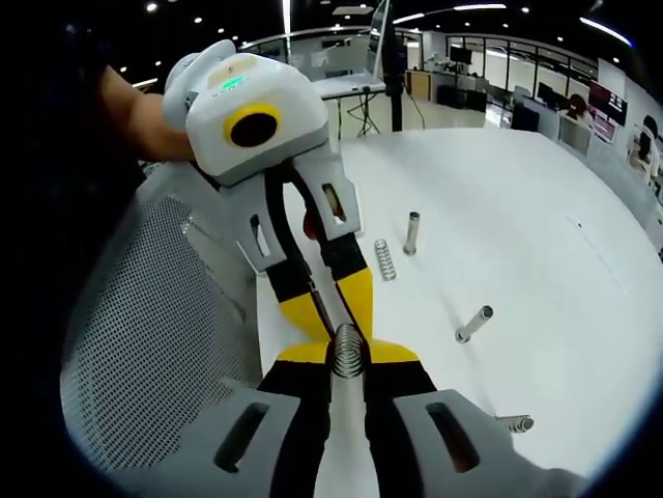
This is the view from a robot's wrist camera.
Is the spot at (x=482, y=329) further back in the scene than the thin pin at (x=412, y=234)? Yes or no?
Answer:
no
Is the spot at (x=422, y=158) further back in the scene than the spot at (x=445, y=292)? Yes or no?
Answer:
yes
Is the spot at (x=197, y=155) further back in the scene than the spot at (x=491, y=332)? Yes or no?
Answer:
no
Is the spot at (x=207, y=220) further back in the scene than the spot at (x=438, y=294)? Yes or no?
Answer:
yes
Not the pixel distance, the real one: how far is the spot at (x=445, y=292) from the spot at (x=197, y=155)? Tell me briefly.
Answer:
About 24.7 centimeters.
